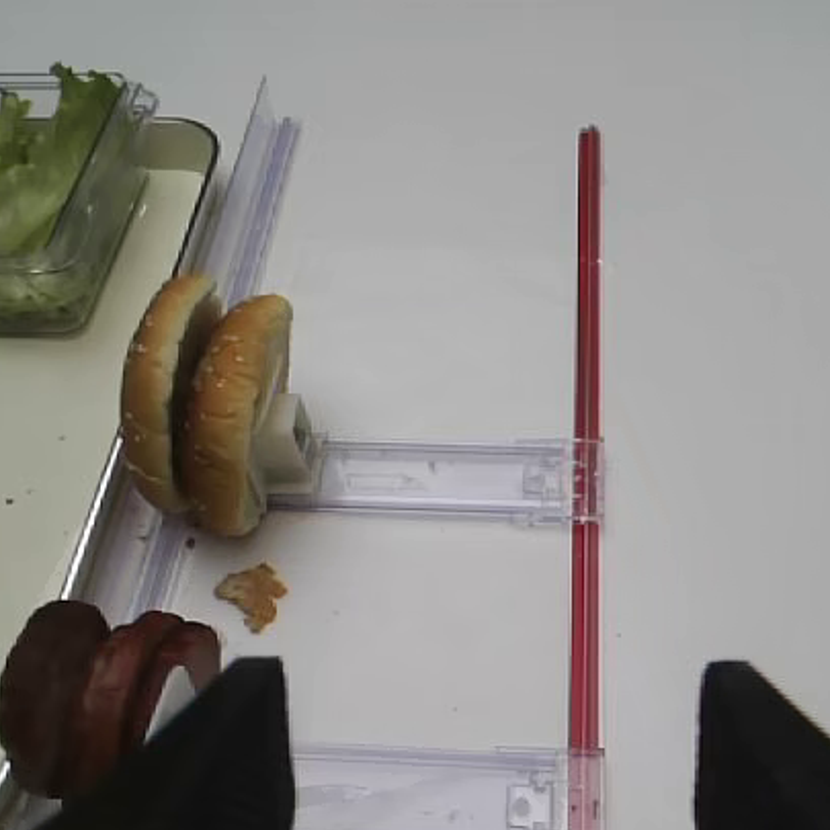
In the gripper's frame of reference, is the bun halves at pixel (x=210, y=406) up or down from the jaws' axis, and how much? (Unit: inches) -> down 1.3
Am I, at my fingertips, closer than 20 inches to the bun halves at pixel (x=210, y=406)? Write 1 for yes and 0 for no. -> 1
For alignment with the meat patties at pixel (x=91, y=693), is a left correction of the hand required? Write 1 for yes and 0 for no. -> 1
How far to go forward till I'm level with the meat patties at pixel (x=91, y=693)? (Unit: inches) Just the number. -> 5.7
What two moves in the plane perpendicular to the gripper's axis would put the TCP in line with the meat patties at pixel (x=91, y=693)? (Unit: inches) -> left 4.5 / down 3.7
